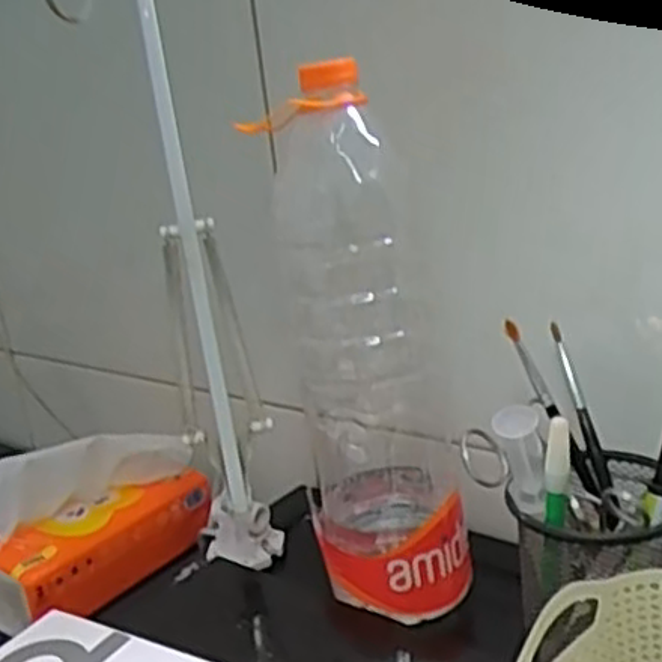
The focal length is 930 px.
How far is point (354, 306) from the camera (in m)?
0.495
